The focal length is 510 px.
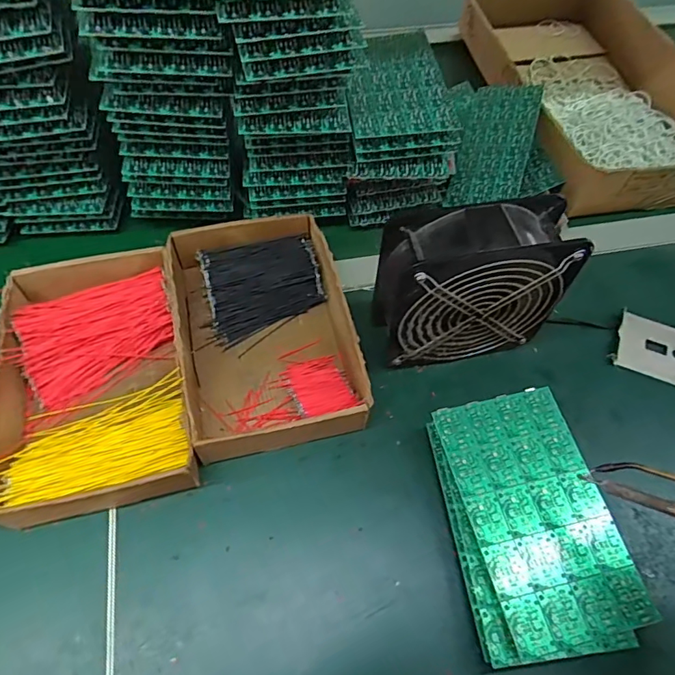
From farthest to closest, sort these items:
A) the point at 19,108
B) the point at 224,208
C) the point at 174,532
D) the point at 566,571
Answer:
the point at 224,208
the point at 19,108
the point at 174,532
the point at 566,571

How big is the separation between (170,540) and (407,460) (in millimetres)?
201

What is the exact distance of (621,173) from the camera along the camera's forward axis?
0.633 meters

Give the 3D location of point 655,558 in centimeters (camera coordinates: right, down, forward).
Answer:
(25.5, 17.7, 40.7)

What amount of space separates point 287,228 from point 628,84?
745 millimetres

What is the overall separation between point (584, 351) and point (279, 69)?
38.5 centimetres

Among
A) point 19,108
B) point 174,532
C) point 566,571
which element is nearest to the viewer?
point 566,571

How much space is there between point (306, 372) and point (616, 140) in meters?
0.605

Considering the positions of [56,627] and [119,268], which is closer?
[56,627]

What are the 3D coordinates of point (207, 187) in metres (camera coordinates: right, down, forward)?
(-0.139, -0.160, 0.544)

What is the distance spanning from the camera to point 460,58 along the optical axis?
875 mm

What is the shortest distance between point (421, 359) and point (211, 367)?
197 mm

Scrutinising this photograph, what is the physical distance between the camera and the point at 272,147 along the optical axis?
523mm

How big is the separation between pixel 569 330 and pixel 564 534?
0.686ft

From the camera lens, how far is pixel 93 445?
1.358ft

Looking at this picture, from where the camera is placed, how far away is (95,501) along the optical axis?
1.269 feet

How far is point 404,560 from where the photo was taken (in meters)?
0.396

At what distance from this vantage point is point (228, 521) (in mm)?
404

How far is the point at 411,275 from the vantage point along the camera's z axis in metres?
0.369

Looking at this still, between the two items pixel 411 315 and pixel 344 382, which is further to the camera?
pixel 344 382

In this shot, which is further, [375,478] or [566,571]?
[375,478]

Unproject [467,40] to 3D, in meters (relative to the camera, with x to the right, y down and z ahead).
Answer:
(0.215, -0.492, 0.842)

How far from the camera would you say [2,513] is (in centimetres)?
36.3
